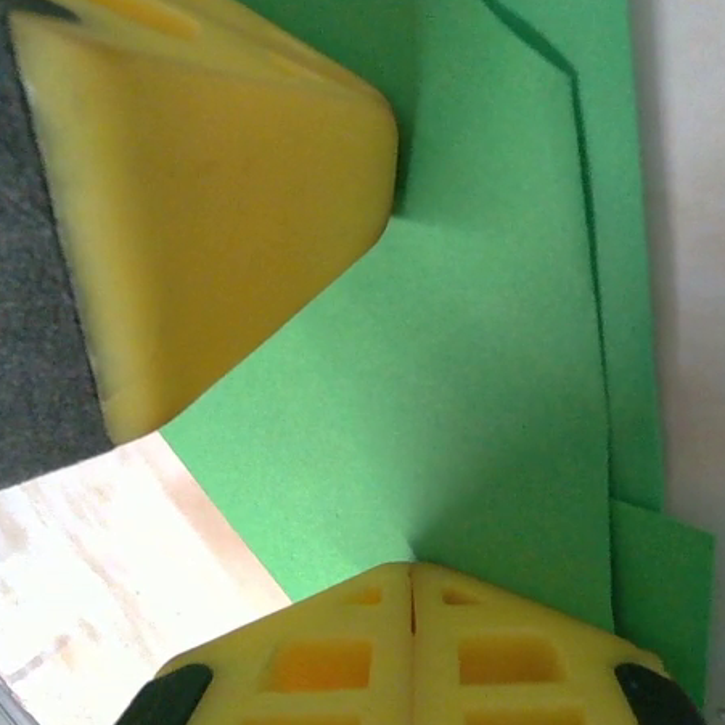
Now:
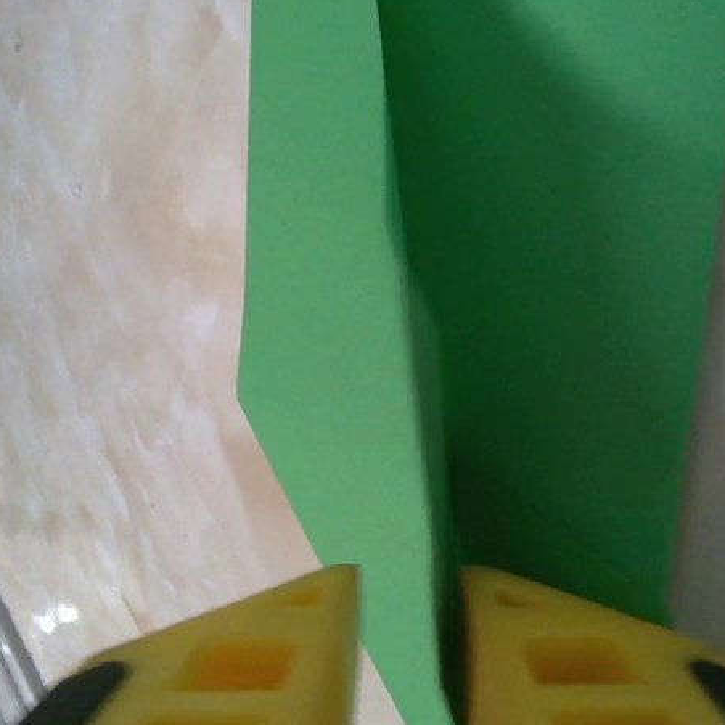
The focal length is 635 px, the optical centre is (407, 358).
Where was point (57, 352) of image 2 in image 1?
hidden
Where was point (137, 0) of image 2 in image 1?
out of view
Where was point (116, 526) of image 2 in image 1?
[118, 629]
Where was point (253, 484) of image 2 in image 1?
[214, 528]
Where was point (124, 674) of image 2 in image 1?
on the gripper
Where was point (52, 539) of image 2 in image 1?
[73, 666]
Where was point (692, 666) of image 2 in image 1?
on the gripper
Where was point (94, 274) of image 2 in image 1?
out of view
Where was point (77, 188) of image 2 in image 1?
out of view
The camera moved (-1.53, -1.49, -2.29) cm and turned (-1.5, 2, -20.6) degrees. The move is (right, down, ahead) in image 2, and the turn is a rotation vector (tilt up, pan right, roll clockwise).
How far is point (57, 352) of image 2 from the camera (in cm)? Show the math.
Same point in image 1: hidden, so can't triangulate
Depth ≈ 20.1 cm
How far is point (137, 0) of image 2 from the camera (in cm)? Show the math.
Same point in image 1: out of view, so can't triangulate
Depth ≈ 15.5 cm
